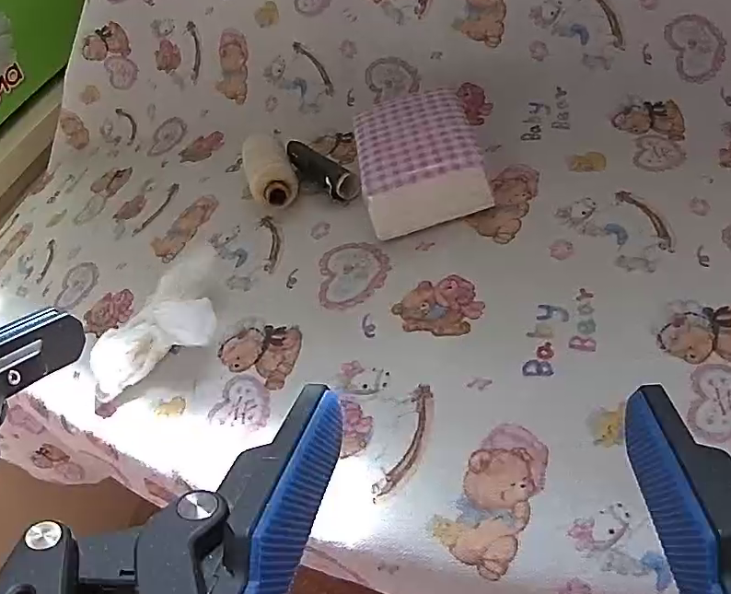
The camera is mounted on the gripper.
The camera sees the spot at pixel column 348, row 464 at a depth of 18.0 cm.
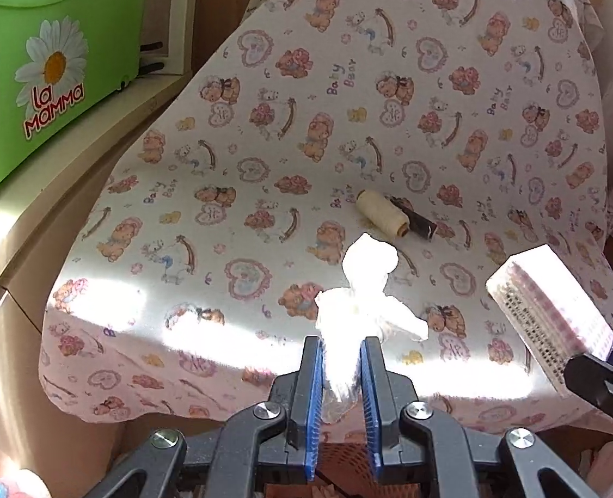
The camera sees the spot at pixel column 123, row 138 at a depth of 35.8 cm.
